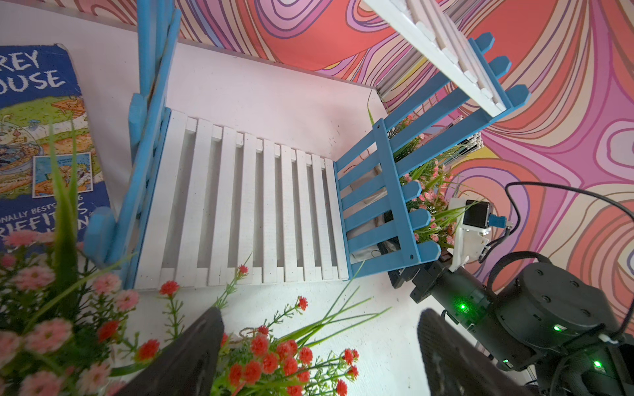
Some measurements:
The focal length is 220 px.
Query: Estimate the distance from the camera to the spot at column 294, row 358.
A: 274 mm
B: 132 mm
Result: B: 132 mm
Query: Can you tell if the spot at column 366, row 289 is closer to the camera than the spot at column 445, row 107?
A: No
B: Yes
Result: A: No
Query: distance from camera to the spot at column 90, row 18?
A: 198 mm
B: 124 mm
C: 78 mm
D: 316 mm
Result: D: 316 mm
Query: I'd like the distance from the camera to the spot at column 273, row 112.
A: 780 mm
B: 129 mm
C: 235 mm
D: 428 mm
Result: D: 428 mm
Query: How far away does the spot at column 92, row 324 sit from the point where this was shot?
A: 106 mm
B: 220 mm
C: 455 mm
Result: A: 106 mm
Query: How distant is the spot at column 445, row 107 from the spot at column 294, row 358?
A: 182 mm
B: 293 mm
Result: B: 293 mm
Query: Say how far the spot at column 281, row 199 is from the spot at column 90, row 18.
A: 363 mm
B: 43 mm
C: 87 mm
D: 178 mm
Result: A: 363 mm
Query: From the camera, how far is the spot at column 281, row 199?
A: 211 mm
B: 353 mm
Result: B: 353 mm
